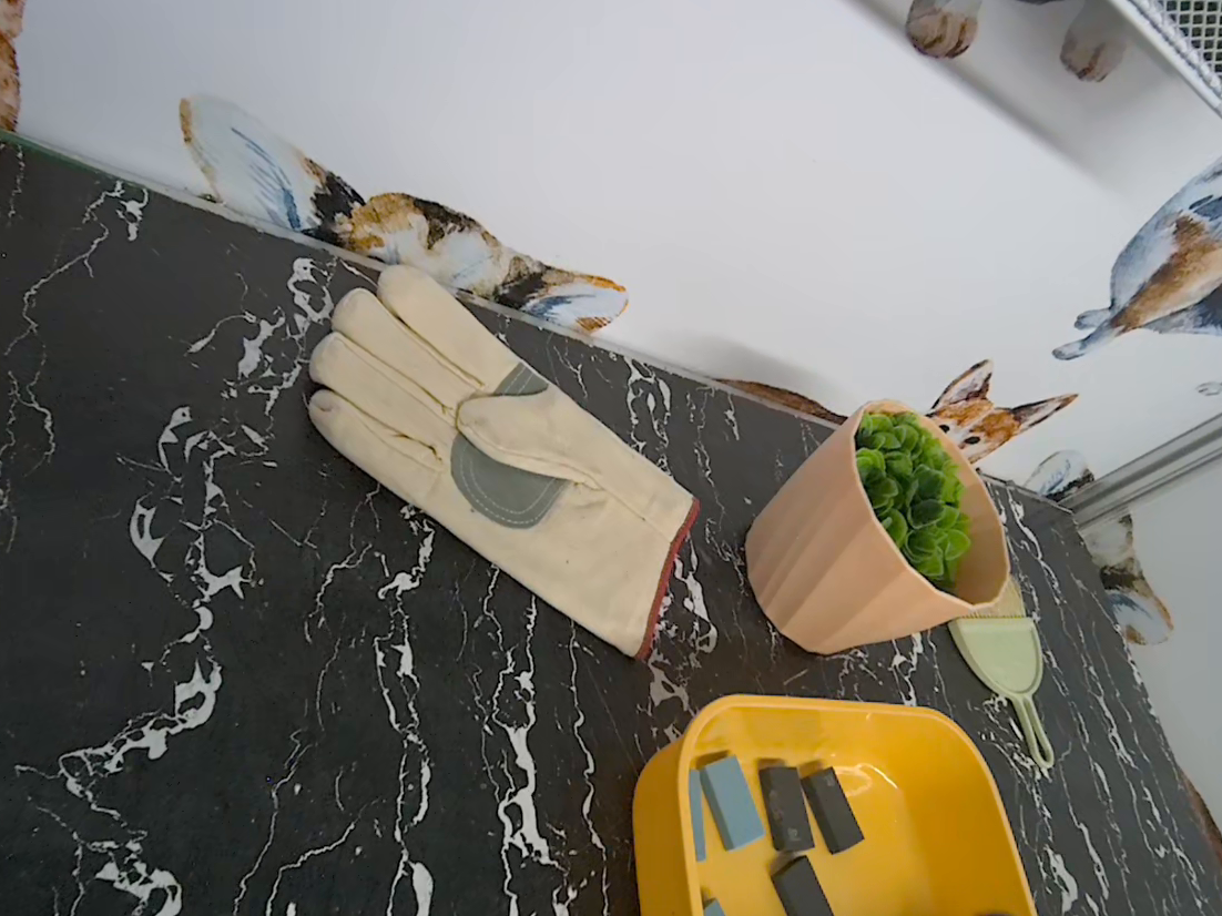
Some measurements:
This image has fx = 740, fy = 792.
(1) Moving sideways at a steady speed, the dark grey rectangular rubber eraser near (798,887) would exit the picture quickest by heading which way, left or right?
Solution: right
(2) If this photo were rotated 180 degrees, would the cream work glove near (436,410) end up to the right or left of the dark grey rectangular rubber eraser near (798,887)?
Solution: right
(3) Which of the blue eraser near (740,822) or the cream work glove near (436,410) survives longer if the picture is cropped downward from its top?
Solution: the blue eraser
